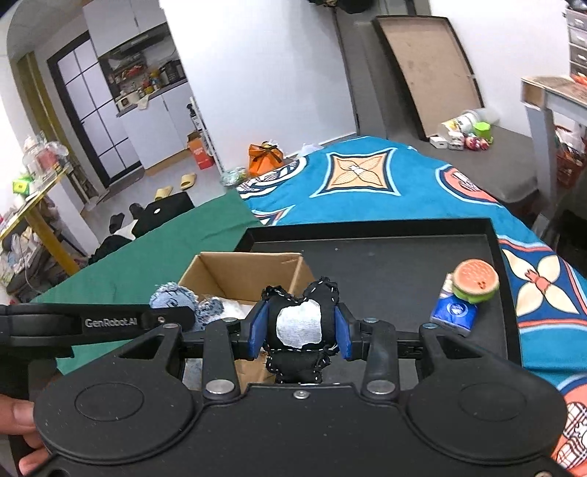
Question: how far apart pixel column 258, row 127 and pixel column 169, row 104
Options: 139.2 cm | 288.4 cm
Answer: 139.2 cm

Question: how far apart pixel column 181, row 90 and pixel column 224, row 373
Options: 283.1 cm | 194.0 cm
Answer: 283.1 cm

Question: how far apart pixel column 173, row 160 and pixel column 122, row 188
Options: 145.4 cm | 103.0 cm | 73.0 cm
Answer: 73.0 cm

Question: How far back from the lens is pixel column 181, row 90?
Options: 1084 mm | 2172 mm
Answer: 2172 mm

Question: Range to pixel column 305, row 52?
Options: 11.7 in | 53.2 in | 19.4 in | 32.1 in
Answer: 53.2 in

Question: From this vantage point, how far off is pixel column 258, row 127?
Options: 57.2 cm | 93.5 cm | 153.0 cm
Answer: 153.0 cm

